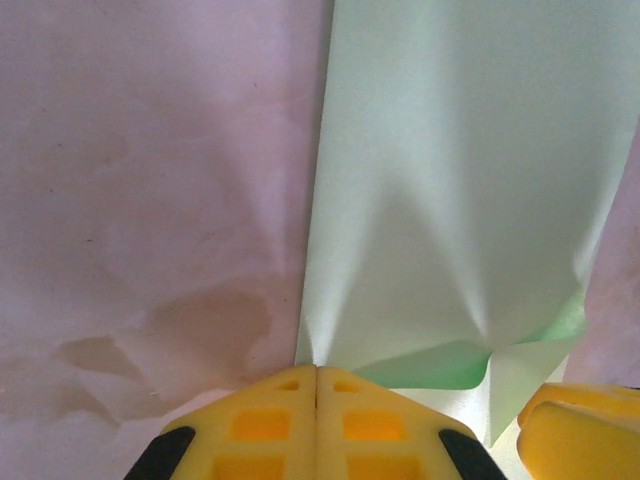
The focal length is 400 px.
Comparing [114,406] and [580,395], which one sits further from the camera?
[580,395]

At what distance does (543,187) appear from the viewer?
10.8 cm

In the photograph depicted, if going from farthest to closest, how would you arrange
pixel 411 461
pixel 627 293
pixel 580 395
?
pixel 627 293 > pixel 580 395 > pixel 411 461

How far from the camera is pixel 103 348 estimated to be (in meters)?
0.07

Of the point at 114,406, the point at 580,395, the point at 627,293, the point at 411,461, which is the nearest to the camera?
the point at 411,461

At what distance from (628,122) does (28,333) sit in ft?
0.52

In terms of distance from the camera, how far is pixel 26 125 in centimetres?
6.2

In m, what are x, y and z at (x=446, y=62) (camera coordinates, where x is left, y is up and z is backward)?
(-0.029, 0.040, -0.087)

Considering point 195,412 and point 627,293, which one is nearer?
point 195,412

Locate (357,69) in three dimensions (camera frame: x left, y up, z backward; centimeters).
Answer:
(-0.9, 3.5, -8.0)

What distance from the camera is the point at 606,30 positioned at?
0.334 ft

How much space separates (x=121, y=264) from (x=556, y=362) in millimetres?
133

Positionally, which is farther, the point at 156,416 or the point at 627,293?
the point at 627,293

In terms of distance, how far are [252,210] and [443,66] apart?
53mm

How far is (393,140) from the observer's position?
86 mm

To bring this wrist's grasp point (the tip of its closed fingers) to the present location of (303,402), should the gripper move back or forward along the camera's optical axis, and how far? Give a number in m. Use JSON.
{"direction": "back", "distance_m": 0.022}

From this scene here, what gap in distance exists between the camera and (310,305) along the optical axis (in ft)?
0.29

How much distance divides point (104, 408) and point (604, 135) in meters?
0.14

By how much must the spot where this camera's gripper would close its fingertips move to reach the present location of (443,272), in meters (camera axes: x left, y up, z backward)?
(-0.033, 0.027, -0.008)

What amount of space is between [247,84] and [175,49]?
13mm

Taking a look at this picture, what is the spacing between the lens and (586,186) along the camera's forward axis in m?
0.11

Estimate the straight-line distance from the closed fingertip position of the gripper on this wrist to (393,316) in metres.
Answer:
0.03

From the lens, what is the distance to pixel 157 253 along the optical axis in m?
0.07

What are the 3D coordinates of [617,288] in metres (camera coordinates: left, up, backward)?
(-0.103, -0.015, -0.132)

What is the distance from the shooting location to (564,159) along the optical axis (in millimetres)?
108

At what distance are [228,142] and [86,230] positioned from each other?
30mm

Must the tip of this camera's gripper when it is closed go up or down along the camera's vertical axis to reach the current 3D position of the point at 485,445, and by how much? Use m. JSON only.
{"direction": "down", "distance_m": 0.031}
